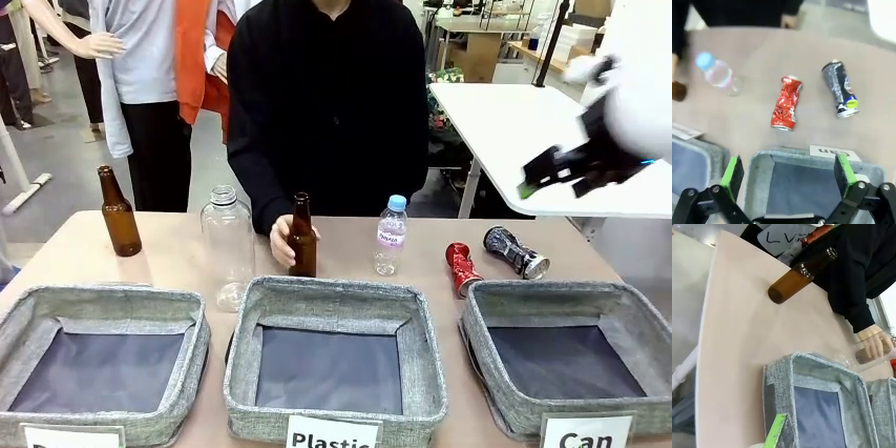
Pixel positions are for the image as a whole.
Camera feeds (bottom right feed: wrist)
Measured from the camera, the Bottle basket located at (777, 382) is 407 millimetres away.
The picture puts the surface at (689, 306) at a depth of 1379 millimetres.
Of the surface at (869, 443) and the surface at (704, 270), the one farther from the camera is the surface at (704, 270).
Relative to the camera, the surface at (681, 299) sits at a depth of 1357 millimetres.
